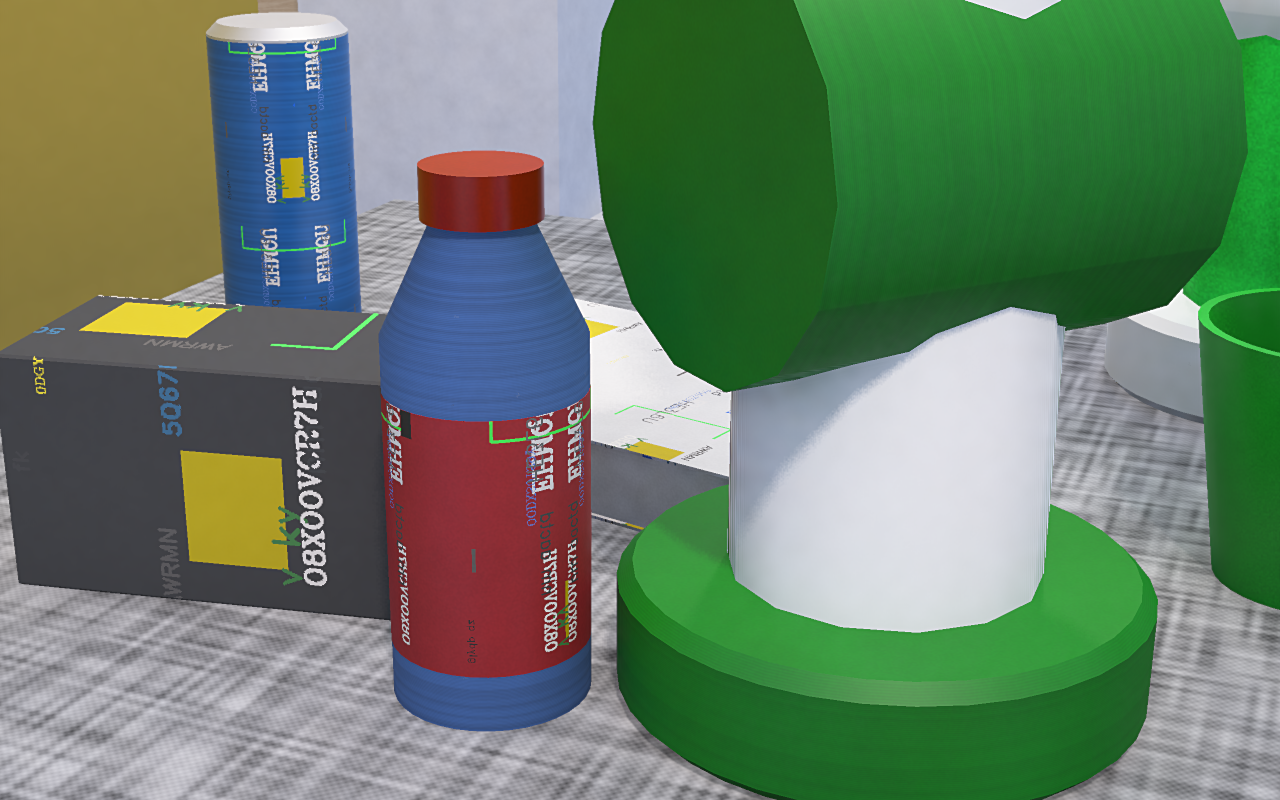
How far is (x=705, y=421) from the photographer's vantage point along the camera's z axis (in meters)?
0.585

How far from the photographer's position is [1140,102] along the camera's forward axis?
392 mm

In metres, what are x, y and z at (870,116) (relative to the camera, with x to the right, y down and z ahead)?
(0.046, -0.056, 0.359)

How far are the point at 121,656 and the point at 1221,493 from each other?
0.311 m

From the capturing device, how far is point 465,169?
421mm

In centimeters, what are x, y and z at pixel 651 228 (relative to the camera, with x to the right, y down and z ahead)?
(0.3, -4.0, 42.5)

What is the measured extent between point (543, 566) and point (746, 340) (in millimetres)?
83

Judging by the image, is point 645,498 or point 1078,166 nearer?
point 1078,166

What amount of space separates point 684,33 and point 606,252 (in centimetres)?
49.2

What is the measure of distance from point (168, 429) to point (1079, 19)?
266 mm

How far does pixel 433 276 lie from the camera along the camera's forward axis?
423 mm

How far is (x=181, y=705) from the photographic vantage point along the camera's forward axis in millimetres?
461

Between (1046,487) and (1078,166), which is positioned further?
(1046,487)

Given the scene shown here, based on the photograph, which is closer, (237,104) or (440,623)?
(440,623)

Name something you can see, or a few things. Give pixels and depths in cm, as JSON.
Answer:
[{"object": "can", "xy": [285, 160], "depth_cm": 67.8}, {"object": "bottle", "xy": [487, 456], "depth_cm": 42.5}]

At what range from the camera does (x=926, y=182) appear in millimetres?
367

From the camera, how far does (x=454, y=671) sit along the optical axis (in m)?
0.445

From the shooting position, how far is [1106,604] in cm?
43.9
